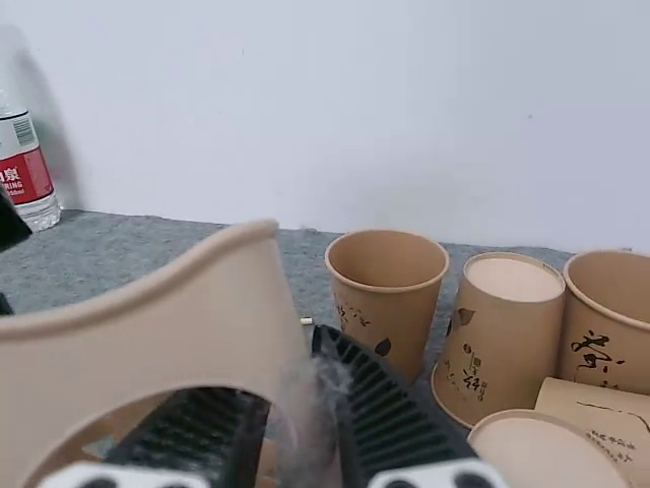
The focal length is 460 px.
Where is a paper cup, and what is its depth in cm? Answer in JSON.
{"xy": [387, 271], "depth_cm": 31.2}
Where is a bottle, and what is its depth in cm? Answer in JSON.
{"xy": [25, 178], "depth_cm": 48.5}
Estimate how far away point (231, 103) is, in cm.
45.6
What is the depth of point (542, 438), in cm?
16.5
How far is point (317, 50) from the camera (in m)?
0.41
